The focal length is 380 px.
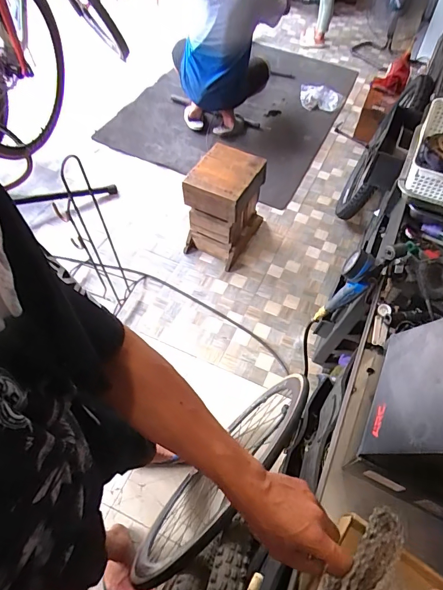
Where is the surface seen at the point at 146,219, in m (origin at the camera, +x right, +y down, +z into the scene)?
(-0.378, -0.389, 1.971)

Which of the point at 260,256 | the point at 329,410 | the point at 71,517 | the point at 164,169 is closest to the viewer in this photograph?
the point at 71,517

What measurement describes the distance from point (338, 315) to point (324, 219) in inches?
34.18

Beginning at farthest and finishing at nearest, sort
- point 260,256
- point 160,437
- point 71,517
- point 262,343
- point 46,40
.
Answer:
point 46,40 → point 260,256 → point 262,343 → point 71,517 → point 160,437

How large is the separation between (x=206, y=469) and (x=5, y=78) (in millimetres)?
1706

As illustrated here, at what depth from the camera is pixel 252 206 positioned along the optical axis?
182.2cm

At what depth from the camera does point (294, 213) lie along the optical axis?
2.017 m

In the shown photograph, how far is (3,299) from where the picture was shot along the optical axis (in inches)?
10.46

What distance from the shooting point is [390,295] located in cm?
71.7

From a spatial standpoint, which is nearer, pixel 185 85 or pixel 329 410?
pixel 329 410

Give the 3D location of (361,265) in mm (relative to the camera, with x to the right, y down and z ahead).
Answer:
(275, -59, 728)

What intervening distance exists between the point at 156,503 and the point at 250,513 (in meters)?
0.977

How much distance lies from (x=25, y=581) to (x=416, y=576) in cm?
48.8

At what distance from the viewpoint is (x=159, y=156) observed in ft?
7.162

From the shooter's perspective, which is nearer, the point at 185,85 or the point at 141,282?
the point at 141,282

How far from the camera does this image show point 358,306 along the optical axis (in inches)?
45.60

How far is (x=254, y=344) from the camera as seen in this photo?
5.250 feet

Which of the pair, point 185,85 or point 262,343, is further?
point 185,85

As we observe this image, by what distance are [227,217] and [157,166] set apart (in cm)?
78.4

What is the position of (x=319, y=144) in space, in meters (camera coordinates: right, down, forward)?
(0.610, -0.940, 2.340)

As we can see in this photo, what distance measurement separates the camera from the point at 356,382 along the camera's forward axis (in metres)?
0.638

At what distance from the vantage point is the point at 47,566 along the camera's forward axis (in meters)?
0.508

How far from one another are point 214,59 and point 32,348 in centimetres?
192.1
